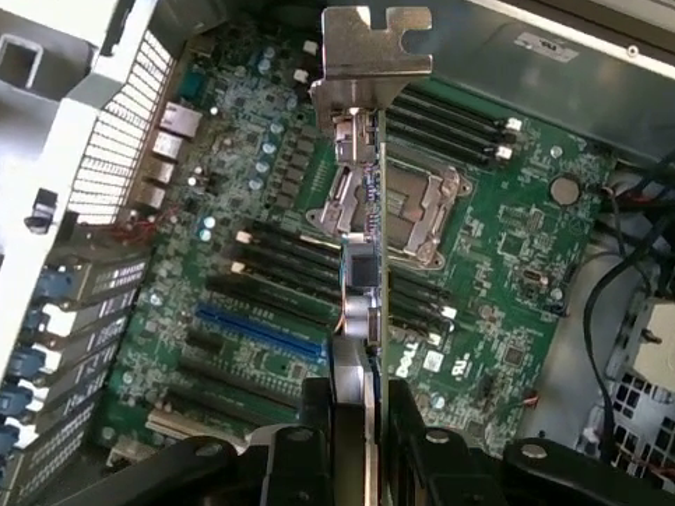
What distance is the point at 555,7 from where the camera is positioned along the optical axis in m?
0.235

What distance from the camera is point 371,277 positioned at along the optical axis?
0.161 m

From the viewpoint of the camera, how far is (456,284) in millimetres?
392

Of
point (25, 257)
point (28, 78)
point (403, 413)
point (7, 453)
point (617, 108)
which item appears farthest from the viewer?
point (28, 78)

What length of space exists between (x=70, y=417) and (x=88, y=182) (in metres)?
0.160

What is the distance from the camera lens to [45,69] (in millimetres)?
356

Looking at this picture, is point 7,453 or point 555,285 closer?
point 7,453

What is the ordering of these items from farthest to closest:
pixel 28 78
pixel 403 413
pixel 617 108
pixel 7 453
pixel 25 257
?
1. pixel 28 78
2. pixel 617 108
3. pixel 7 453
4. pixel 25 257
5. pixel 403 413

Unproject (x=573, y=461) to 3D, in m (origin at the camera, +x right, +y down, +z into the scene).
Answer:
(0.046, 0.041, 0.110)

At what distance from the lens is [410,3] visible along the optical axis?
26.9cm

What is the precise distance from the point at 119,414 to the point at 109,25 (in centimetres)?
26.5

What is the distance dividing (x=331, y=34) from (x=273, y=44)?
245mm

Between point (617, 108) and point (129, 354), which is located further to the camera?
point (129, 354)

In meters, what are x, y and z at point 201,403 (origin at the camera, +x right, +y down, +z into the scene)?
(-0.094, 0.104, 0.385)

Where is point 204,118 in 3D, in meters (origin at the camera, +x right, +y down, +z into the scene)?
(-0.089, -0.090, 0.361)

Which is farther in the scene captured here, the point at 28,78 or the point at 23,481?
the point at 28,78

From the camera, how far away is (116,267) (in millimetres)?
310

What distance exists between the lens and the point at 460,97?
381 millimetres

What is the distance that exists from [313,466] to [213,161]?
30.2 centimetres

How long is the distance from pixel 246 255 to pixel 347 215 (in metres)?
0.074

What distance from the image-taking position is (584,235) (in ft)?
1.295

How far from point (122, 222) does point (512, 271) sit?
26.6cm

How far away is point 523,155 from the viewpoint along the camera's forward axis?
0.388m
